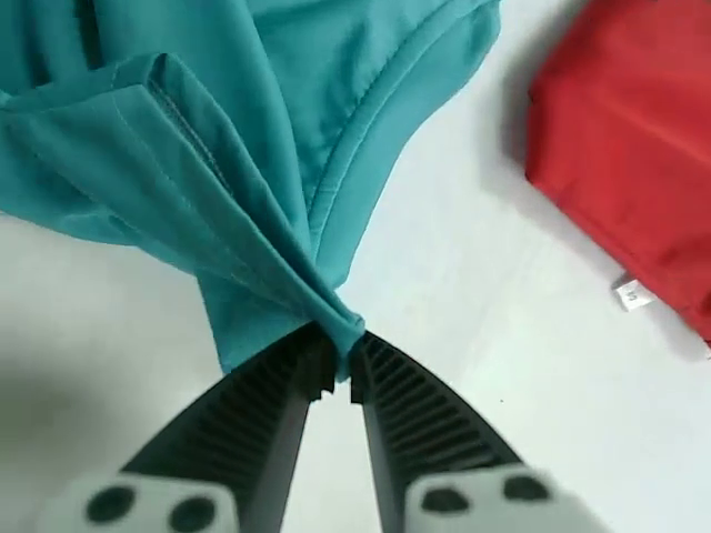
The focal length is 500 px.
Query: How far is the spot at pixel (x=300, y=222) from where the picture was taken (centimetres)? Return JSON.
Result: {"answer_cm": 17.7}
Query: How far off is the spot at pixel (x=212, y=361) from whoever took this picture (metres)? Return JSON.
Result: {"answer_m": 0.202}
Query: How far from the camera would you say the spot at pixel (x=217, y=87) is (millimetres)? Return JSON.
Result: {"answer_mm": 167}
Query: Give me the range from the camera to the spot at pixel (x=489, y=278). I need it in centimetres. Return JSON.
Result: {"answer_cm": 21.5}
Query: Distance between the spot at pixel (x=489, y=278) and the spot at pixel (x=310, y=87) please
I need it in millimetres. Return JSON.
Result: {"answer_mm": 107}
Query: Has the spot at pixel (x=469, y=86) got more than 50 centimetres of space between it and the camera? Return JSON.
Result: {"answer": false}
